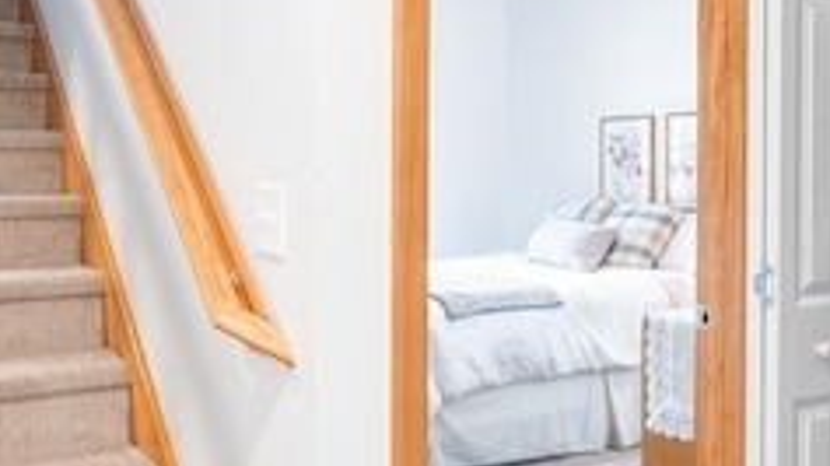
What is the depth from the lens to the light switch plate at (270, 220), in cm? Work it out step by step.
Opposite edges: (270, 181), (270, 257)
Physical span across the line of sight ≈ 12.1 cm
Apparent span = 257 − 181 = 76 px
Focal length ≈ 1080 px
Depth = focal length × physical span / apparent span = 1080 × 12.1 / 76 = 171.9 cm
